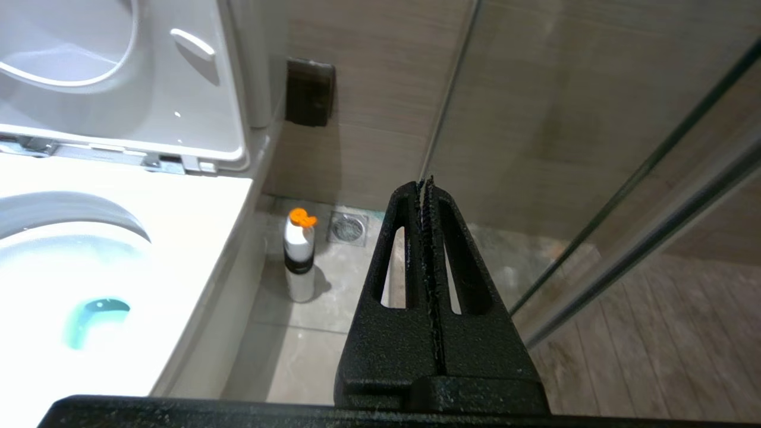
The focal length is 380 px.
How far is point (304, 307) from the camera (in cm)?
85.1
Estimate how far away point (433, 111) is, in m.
0.79
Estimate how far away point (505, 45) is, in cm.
60.4
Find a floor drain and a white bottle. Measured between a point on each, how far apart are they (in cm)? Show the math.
Floor drain: at (347, 223), depth ≈ 101.1 cm
White bottle: at (299, 224), depth ≈ 67.1 cm
Offset across the image ≈ 5.4 cm
Depth offset = 101.1 − 67.1 = 34.0 cm
Total distance = √(offset across the image² + depth offset²) = √(5.4² + 34.0²) = 34.4 cm
